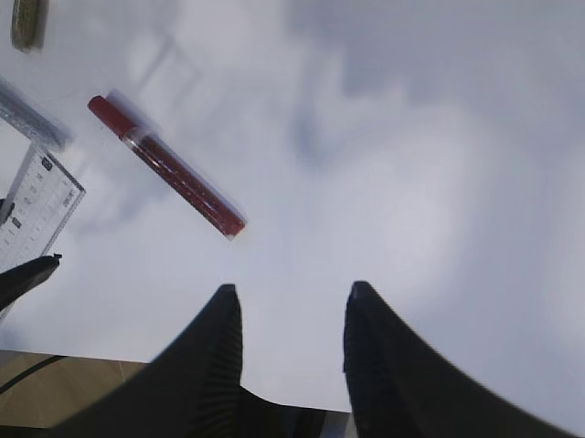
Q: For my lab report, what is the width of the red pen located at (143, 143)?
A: 1.6 cm
